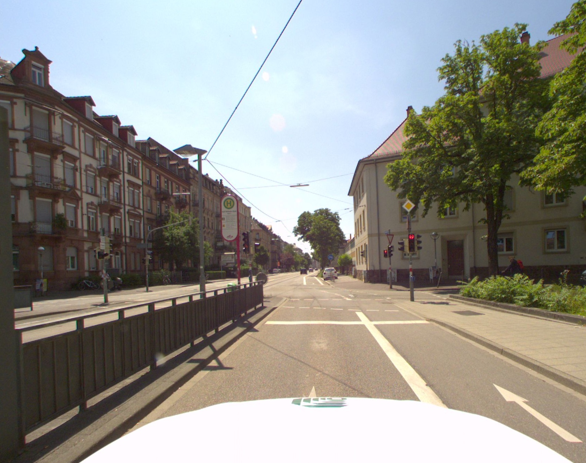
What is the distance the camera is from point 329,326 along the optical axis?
880cm

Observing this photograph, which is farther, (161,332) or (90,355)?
(161,332)

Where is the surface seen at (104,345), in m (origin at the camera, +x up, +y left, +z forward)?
(-1.26, 2.09, 3.81)

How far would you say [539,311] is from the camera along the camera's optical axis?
8334mm

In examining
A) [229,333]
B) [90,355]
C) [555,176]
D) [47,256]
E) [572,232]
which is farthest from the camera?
[47,256]

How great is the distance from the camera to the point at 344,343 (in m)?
6.76

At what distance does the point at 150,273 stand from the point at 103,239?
559 cm

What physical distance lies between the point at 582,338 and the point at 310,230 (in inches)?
2097

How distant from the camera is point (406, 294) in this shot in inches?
707

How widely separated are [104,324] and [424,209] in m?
26.3

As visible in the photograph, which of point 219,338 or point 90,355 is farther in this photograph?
point 219,338

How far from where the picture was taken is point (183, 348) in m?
6.05

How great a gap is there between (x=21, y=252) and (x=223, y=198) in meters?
25.7

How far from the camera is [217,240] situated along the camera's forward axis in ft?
234

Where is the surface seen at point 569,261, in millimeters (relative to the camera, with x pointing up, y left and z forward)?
(-1912, -18009, 20712)

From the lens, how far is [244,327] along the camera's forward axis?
27.4 ft

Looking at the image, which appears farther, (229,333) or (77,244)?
(77,244)

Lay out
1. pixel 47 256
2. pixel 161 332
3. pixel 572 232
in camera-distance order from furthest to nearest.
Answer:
pixel 47 256, pixel 572 232, pixel 161 332

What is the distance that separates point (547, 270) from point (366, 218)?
1348 cm

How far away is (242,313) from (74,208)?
2881 centimetres

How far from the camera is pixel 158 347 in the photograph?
5.04 meters

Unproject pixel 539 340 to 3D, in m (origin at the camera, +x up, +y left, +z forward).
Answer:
(-1.98, -4.60, 5.83)

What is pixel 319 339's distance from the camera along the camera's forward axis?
7123 millimetres
